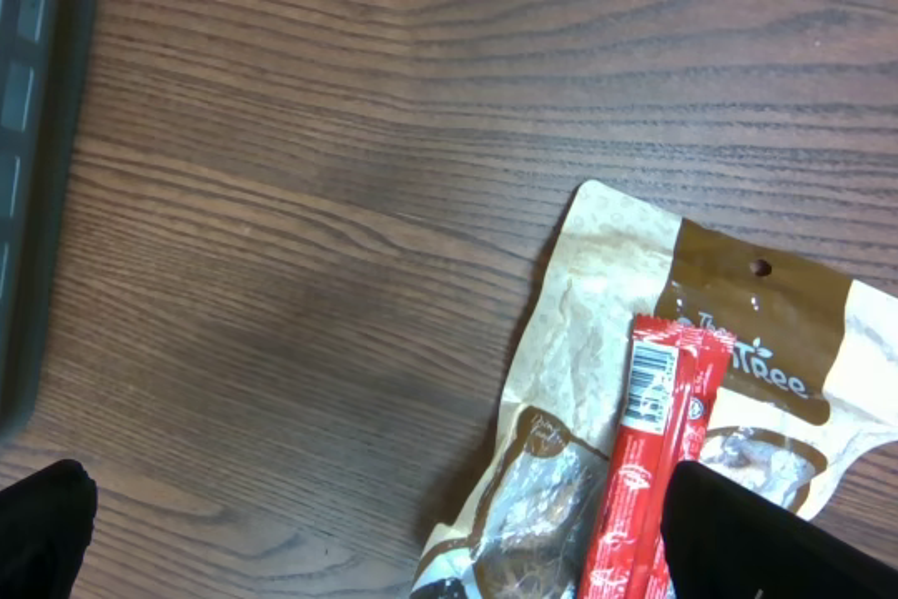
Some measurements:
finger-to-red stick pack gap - 6.2 in.
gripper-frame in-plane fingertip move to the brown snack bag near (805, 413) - Right 6.6 in and down 2.2 in.
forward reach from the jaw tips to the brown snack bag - 3.7 in.
